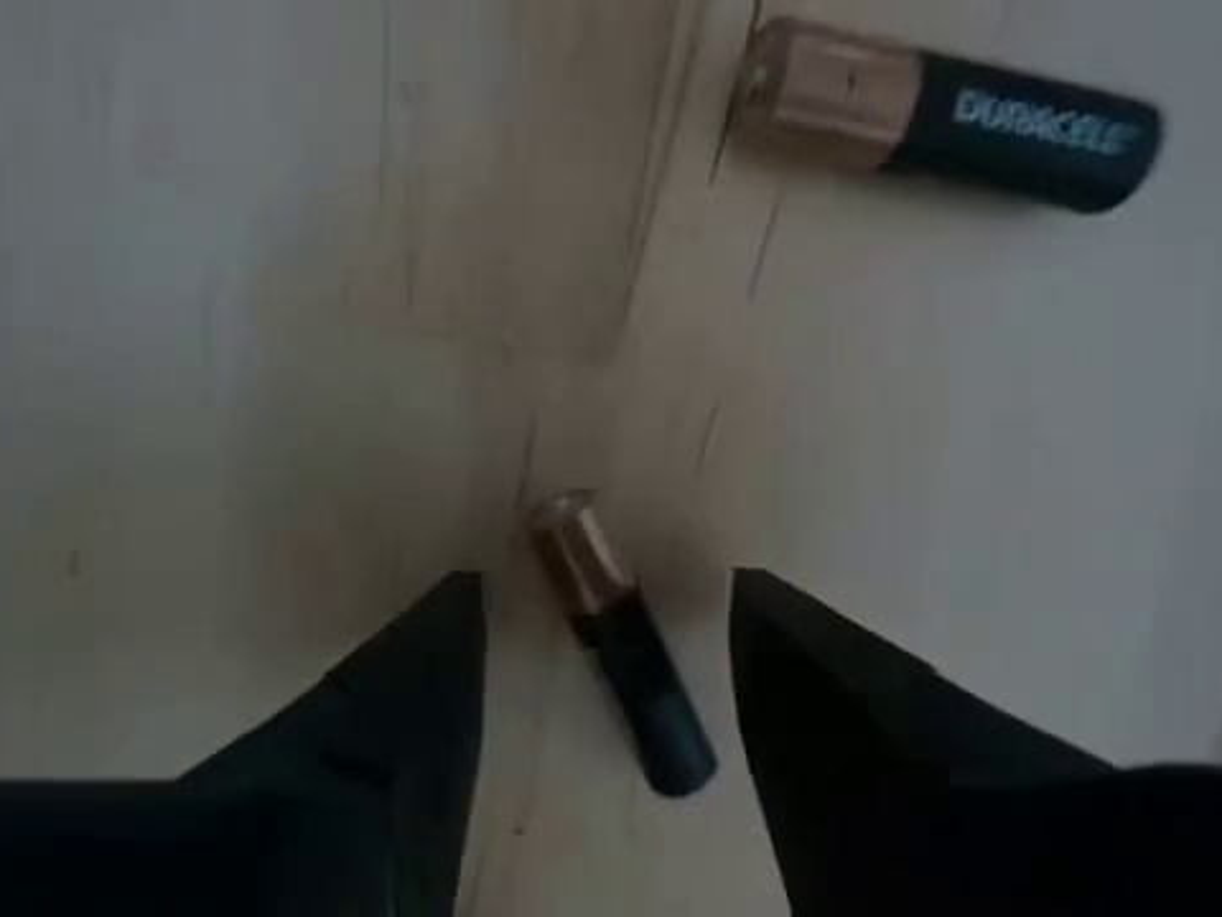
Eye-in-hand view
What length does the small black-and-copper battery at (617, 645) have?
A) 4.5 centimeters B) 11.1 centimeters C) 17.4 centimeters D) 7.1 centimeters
A)
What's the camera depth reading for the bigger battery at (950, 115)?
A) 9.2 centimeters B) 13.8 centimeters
A)
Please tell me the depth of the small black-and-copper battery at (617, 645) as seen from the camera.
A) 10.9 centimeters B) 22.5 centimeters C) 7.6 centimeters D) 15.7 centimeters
A)
